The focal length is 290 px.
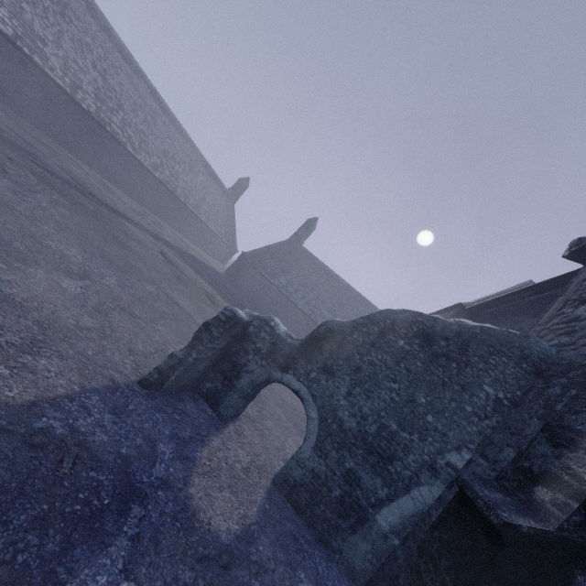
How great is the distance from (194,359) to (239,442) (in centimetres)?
176

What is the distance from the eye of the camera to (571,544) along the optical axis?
1.40m

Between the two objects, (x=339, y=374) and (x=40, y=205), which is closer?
(x=339, y=374)

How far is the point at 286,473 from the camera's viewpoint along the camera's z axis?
4809 millimetres

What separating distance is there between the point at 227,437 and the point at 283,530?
1.58 metres

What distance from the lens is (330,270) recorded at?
1430 inches

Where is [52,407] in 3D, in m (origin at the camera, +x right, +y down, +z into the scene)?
(-2.41, 1.15, 2.94)

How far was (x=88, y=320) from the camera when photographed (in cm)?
472

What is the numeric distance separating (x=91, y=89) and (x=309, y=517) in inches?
1061

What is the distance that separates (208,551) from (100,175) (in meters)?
26.6

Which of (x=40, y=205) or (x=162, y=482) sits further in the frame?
(x=40, y=205)

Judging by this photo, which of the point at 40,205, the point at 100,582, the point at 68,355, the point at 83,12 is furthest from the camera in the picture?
the point at 83,12

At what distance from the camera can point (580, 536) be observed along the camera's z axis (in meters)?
1.40

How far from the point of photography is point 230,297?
20.5 meters

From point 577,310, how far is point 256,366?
549 centimetres

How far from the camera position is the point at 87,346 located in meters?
4.16

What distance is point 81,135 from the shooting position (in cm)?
2017

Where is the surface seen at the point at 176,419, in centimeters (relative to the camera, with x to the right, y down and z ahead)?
(-171, 186, 430)

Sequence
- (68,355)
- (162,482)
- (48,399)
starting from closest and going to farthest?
(48,399), (162,482), (68,355)

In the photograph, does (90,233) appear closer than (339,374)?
No

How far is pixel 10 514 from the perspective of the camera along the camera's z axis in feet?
6.64

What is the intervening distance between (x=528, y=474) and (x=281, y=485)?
156 inches

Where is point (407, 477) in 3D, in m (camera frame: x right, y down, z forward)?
(1.74, 2.80, 4.44)
